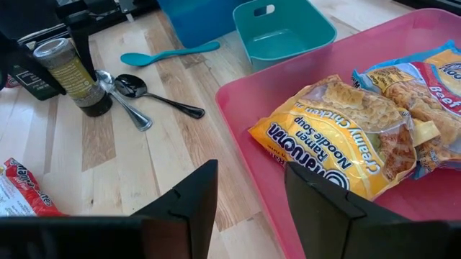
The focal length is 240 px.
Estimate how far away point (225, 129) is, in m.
0.290
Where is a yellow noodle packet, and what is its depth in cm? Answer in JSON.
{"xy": [335, 147], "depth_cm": 19.4}
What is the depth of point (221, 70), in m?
0.363
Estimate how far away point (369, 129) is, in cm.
19.4
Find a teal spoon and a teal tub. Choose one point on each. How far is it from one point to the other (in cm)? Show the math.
Teal spoon: at (166, 52), depth ≈ 41.2 cm
Teal tub: at (284, 32), depth ≈ 38.3 cm
Gap in the image plane ≈ 20.3 cm
Depth gap = 41.2 − 38.3 = 2.9 cm
Total distance = √(gap in the image plane² + depth gap²) = √(20.3² + 2.9²) = 20.5 cm
